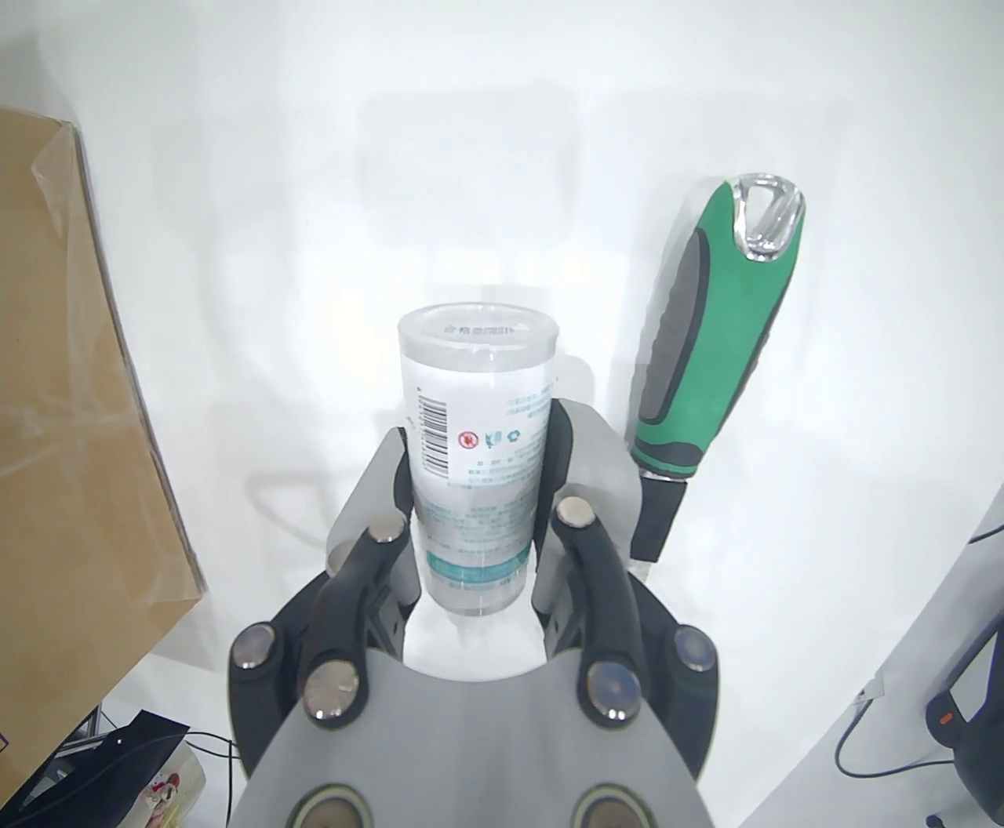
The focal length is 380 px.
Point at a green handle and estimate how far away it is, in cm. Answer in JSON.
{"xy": [733, 274], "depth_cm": 9.2}
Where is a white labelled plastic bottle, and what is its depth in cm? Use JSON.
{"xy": [475, 366], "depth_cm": 8.4}
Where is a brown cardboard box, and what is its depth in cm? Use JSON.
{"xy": [99, 570], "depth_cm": 15.4}
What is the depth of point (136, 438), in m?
0.17
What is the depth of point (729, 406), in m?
0.11
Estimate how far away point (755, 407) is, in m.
0.13
